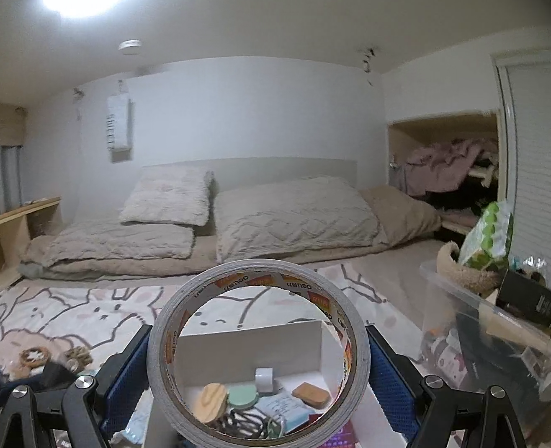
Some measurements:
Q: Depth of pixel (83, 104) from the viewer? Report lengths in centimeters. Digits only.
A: 101.3
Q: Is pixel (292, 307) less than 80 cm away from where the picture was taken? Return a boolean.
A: True
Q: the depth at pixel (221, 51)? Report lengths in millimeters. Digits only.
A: 1073
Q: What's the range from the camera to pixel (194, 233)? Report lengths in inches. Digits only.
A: 41.5
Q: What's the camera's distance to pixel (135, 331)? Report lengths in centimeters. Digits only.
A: 52.4
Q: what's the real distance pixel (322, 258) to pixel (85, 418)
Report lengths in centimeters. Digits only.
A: 92.7
